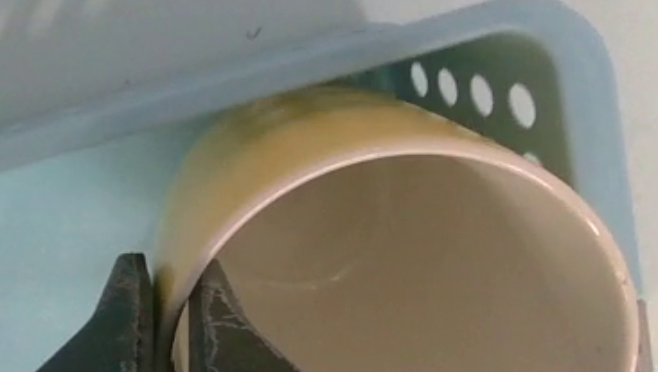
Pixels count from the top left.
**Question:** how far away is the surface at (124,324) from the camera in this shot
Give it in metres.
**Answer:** Around 0.10 m.

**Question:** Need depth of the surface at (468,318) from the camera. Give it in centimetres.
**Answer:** Close to 17 cm.

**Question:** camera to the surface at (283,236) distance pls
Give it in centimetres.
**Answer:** It's 20 cm away.

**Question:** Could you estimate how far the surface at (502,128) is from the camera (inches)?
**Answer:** Roughly 7 in from the viewpoint.

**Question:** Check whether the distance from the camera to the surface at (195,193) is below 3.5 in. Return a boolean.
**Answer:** False

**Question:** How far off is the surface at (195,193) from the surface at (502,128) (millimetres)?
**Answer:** About 71 mm, straight-line.

